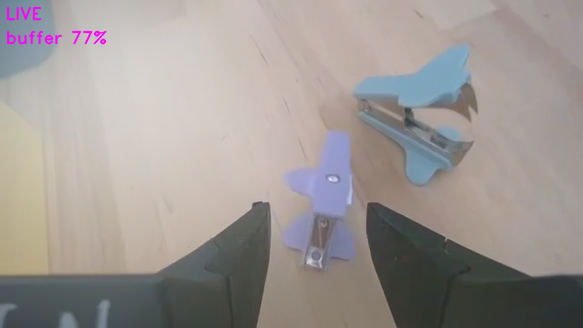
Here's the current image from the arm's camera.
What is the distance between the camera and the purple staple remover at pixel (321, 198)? ~9.4 centimeters
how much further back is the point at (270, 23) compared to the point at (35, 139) ~3.3 centimeters
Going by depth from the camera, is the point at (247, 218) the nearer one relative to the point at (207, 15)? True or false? true
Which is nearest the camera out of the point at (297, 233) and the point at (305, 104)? the point at (297, 233)
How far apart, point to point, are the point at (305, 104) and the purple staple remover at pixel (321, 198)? ~7.8 centimeters
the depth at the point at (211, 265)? ~6.2 centimeters
